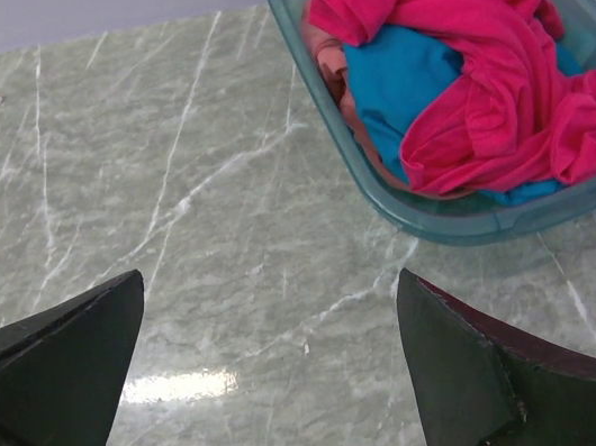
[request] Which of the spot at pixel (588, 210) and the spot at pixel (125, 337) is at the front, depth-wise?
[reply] The spot at pixel (125, 337)
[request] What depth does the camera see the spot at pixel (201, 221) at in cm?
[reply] 42.7 centimetres
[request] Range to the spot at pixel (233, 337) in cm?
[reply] 37.6 centimetres
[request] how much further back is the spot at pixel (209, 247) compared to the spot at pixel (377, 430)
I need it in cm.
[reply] 8.0 centimetres
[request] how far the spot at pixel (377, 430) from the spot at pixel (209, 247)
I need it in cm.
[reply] 21.2 centimetres
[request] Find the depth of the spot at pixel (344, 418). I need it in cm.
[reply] 34.0 centimetres
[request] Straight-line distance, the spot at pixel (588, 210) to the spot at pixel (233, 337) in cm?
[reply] 28.9 centimetres
